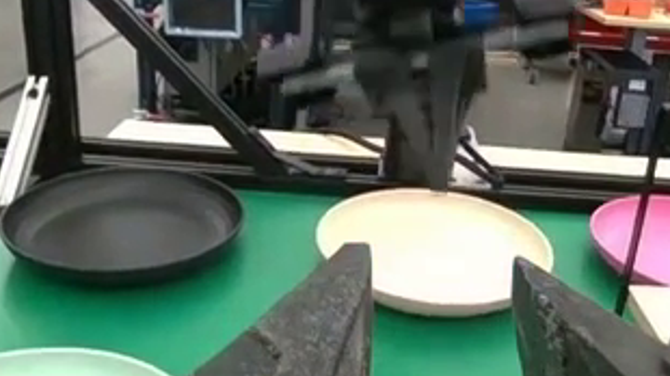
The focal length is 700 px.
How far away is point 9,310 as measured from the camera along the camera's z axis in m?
0.479

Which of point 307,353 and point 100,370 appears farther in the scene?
point 100,370

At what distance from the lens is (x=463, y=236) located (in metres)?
0.600

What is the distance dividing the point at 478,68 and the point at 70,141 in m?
0.444

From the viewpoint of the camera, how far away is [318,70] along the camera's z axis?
16.50 inches

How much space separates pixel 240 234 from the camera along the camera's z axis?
23.53 inches

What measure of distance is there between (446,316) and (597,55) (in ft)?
8.752

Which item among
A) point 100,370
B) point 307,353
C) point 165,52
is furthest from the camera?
point 165,52

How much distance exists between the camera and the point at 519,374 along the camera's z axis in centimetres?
44.3

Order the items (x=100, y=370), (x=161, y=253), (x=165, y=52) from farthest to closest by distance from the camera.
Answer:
(x=165, y=52) → (x=161, y=253) → (x=100, y=370)

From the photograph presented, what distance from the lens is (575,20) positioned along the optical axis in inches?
14.92

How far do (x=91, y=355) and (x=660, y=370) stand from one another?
1.251 ft

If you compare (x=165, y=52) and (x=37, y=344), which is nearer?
(x=37, y=344)

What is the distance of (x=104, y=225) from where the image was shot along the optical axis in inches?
23.12

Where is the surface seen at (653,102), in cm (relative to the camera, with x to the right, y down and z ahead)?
(122.0, -32.6, 261.4)

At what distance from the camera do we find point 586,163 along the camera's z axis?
0.772 m

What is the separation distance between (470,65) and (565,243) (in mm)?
278

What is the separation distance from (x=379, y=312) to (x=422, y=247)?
0.099 m

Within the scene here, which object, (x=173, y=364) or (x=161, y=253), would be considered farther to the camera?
(x=161, y=253)

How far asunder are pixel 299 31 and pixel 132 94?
97.1 centimetres

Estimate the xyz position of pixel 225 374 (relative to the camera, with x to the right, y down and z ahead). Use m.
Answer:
(-0.010, 0.017, 0.067)

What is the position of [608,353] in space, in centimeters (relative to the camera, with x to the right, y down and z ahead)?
(2.8, 1.7, 7.1)

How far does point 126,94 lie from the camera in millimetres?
3191
